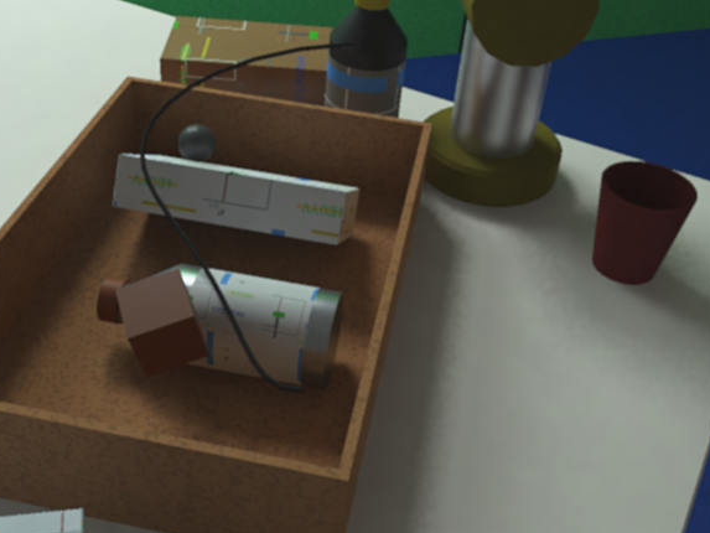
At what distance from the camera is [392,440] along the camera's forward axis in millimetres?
600

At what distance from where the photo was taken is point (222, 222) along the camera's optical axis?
0.684 meters

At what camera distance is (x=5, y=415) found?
49.4 centimetres

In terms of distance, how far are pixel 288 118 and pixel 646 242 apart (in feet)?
0.989

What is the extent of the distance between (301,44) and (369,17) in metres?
0.125

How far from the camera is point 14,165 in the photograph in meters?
0.812

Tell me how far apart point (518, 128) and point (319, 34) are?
24.2 centimetres

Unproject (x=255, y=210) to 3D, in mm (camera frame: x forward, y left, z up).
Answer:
(681, 71, 41)

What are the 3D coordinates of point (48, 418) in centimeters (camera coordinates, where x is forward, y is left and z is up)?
(49.1, 15.9, -7.9)

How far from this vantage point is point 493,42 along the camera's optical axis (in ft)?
2.413

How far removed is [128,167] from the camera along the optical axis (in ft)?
2.256

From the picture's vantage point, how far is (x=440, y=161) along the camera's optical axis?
0.814 meters

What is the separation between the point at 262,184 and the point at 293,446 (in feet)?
0.644

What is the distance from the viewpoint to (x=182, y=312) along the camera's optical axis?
54.1 cm

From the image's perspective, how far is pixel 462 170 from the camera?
0.804 m

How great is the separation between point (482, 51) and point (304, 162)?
174 millimetres

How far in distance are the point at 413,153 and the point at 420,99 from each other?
19.6cm

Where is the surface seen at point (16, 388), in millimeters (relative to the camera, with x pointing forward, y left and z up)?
(603, 217, -78)
